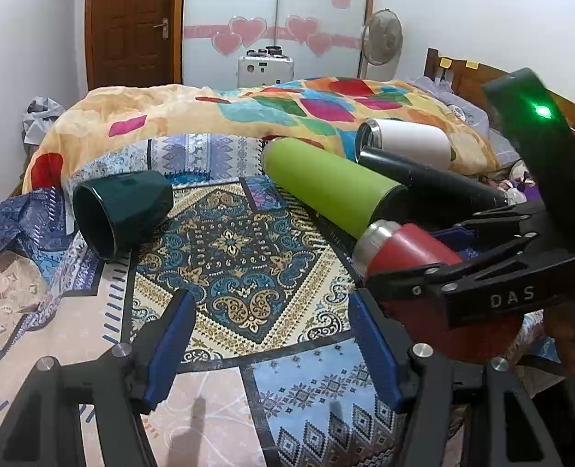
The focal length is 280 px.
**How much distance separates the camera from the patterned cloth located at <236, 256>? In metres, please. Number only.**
0.241

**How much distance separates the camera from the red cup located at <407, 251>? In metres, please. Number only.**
0.172

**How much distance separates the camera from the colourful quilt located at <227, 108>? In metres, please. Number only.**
0.591

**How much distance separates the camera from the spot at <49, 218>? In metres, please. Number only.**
0.443

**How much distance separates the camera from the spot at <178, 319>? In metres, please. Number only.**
0.093

